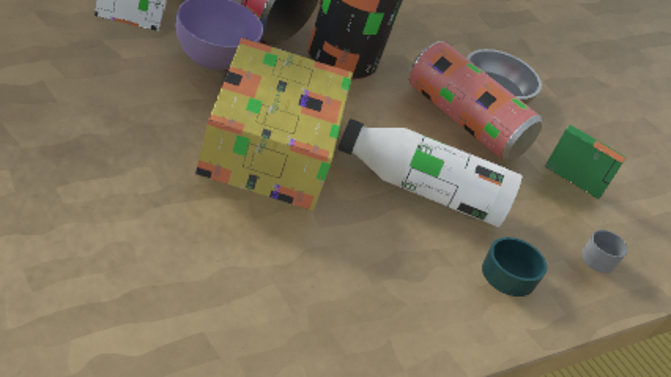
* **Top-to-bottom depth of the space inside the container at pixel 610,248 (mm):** 16
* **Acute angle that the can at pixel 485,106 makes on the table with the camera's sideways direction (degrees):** 46
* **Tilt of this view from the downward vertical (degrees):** 51
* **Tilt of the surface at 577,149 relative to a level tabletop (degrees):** 89
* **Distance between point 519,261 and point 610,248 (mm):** 99
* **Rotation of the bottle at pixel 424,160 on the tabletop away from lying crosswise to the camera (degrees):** 16
